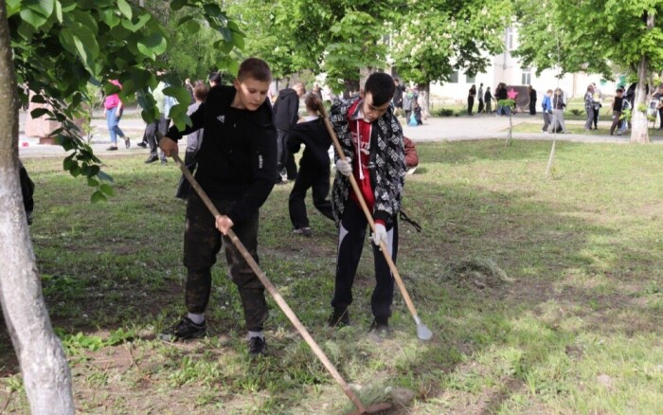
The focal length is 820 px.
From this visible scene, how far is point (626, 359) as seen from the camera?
528 cm

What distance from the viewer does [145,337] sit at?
5.45 metres

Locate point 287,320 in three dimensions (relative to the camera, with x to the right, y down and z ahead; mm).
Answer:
(-318, 816, 5887)

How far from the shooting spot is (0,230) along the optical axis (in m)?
2.76

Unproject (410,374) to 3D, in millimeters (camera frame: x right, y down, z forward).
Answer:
(485, 1025, 5008)

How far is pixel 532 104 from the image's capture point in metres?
44.3

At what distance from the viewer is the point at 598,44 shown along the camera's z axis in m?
23.9

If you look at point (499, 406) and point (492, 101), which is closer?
point (499, 406)

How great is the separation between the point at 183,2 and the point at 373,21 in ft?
29.9

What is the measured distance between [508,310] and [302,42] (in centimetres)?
956

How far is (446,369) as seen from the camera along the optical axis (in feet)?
16.9

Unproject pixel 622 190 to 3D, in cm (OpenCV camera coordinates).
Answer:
(496, -28, 1390)

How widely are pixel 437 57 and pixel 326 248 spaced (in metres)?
28.6

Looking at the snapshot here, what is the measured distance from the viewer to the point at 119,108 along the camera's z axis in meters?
17.8

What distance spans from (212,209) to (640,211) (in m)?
8.84

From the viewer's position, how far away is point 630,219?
36.8ft

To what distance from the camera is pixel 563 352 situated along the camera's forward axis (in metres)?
5.39

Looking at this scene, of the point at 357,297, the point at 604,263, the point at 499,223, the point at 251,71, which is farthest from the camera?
the point at 499,223

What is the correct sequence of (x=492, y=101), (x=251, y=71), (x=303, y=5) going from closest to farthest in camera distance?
(x=251, y=71), (x=303, y=5), (x=492, y=101)

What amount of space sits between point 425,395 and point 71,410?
229 cm

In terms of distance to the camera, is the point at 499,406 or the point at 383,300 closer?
the point at 499,406

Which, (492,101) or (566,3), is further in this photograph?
(492,101)

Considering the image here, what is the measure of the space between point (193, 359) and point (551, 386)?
7.14 feet
